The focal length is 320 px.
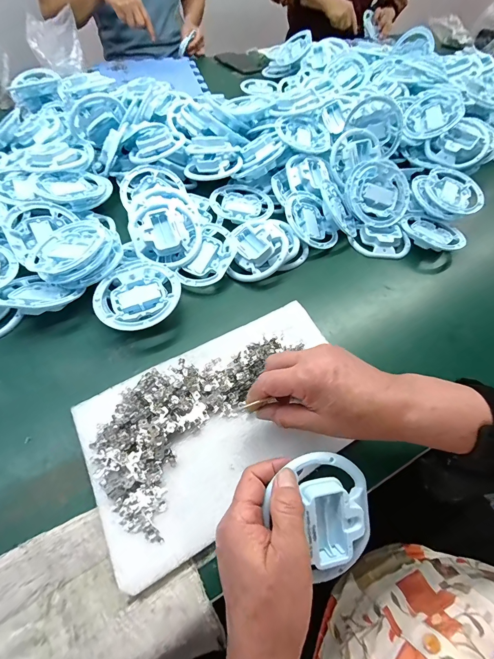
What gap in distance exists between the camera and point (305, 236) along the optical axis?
506 millimetres

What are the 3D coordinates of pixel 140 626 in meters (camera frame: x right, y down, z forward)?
(-0.084, 0.234, 0.249)

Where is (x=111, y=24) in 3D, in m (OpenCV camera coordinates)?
(-0.465, -1.043, 1.079)

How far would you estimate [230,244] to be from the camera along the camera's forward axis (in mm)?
475

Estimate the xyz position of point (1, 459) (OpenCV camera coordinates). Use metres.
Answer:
(-0.253, 0.134, 0.325)

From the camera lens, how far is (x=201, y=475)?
30.9 centimetres

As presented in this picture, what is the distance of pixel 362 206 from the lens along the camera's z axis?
21.31 inches

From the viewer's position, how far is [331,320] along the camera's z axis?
17.51 inches

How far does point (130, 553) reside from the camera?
266 mm

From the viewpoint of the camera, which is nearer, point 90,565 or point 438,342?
point 90,565

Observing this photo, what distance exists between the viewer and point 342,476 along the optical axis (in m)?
0.281

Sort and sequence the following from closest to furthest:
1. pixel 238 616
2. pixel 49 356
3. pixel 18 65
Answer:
pixel 238 616
pixel 49 356
pixel 18 65

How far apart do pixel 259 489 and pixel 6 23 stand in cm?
149.2

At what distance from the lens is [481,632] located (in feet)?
0.846

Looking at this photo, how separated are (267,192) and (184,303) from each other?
27.4 centimetres

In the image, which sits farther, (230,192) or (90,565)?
(230,192)

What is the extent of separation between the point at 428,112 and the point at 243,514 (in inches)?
30.37

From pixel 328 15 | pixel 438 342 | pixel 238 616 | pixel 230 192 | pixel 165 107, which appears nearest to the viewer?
pixel 238 616

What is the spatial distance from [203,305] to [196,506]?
260 mm

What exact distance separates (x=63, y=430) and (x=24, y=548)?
0.105m

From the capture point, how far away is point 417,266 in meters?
0.540

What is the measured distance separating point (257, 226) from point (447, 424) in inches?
13.96

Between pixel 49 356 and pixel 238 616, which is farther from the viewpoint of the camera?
pixel 49 356
